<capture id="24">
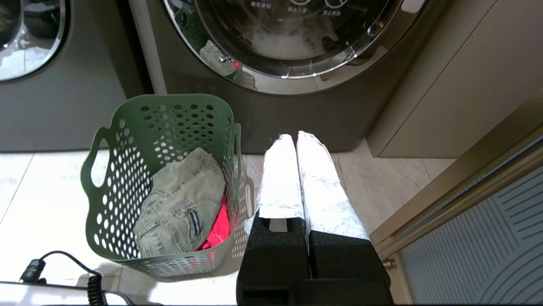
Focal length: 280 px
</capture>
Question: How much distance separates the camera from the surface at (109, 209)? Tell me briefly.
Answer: The surface at (109, 209) is at a depth of 59.9 cm.

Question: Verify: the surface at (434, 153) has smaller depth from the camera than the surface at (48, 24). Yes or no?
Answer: no

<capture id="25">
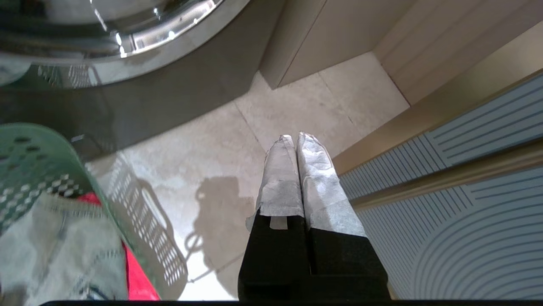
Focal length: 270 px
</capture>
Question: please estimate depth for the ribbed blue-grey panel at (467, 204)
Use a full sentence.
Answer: The ribbed blue-grey panel at (467, 204) sits 43.0 cm from the camera.

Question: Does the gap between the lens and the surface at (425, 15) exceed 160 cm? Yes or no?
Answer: no

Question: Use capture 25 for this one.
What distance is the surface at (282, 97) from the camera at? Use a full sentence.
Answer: Seen from the camera, the surface at (282, 97) lies at a depth of 96.1 cm.

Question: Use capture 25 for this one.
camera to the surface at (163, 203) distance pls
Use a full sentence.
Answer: Relative to the camera, the surface at (163, 203) sits at a depth of 71.9 cm.

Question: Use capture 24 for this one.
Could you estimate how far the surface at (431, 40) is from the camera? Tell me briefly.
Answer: The surface at (431, 40) sits 74.6 cm from the camera.

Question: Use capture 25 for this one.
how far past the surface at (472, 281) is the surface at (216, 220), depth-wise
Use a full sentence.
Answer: The surface at (216, 220) sits deeper in the scene than the surface at (472, 281), by 25.5 cm.

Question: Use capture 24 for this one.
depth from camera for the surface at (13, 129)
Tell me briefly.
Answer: The surface at (13, 129) sits 81.4 cm from the camera.

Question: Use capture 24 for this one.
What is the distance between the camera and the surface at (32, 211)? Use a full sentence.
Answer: By my estimate, the surface at (32, 211) is 83.4 cm from the camera.

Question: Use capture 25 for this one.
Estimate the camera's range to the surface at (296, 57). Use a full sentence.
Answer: From where the picture was taken, the surface at (296, 57) is about 81.6 cm away.

